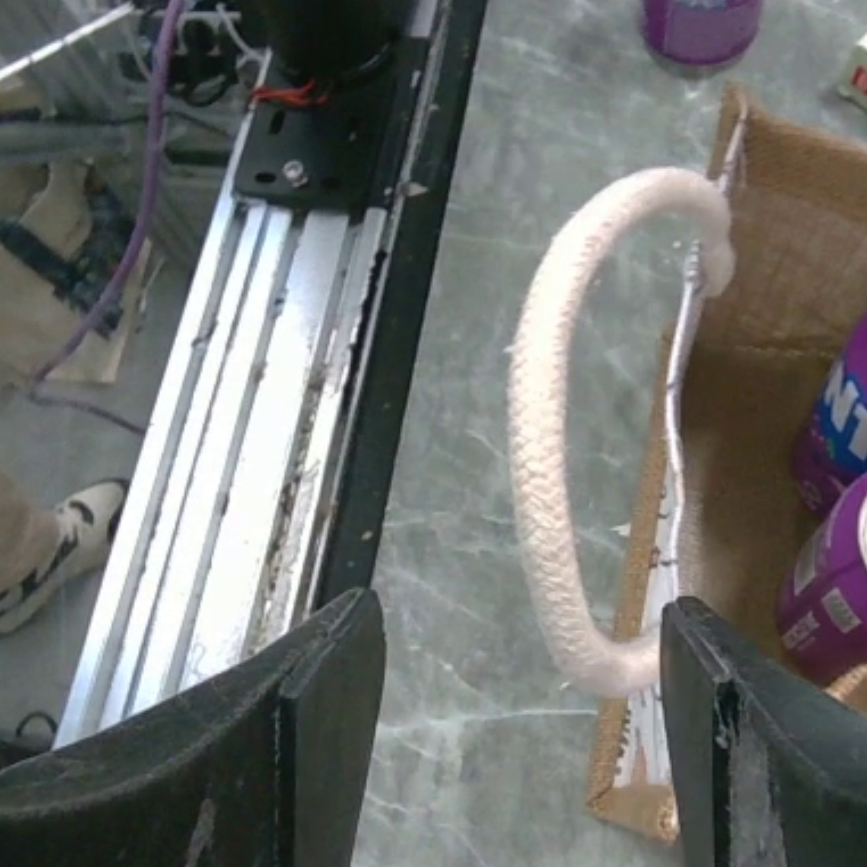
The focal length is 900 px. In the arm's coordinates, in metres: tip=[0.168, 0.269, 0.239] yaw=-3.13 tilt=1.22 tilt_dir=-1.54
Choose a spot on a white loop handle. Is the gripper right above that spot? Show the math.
White loop handle: at (540, 419)
Where the gripper would land: (540, 611)
Offset right in the picture ≈ 0.000 m
Offset up in the picture ≈ 0.029 m
Picture right, in the arm's axes = (cos(yaw), sin(yaw)) = (cos(-3.13), sin(-3.13)) = (-1.000, -0.012)
Picture up, in the arm's axes = (-sin(yaw), cos(yaw)) = (0.012, -1.000)
Move = offset right × picture right + offset up × picture up = 0.000 × (-1.000, -0.012) + 0.029 × (0.012, -1.000) = (0.000, -0.029) m
Goal = tip + move = (0.168, 0.269) + (0.000, -0.029) = (0.168, 0.240) m
Length of the move = √(0.000² + (-0.029)²) = 0.029 m
Lined up (within 0.02 m)? 0.029 ≥ 0.02, so no
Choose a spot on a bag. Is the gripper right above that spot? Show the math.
Bag: at (813, 215)
Where the gripper would land: (540, 611)
Offset right in the picture ≈ 0.082 m
Offset up in the picture ≈ 0.155 m
Picture right, in the arm's axes = (cos(yaw), sin(yaw)) = (cos(-3.13), sin(-3.13)) = (-1.000, -0.012)
Picture up, in the arm's axes = (-sin(yaw), cos(yaw)) = (0.012, -1.000)
Move = offset right × picture right + offset up × picture up = 0.082 × (-1.000, -0.012) + 0.155 × (0.012, -1.000) = (-0.080, -0.156) m
Goal = tip + move = (0.168, 0.269) + (-0.080, -0.156) = (0.088, 0.113) m
Length of the move = √((-0.080)² + (-0.156)²) = 0.175 m
Lined up (within 0.02 m)? 0.175 ≥ 0.02, so no
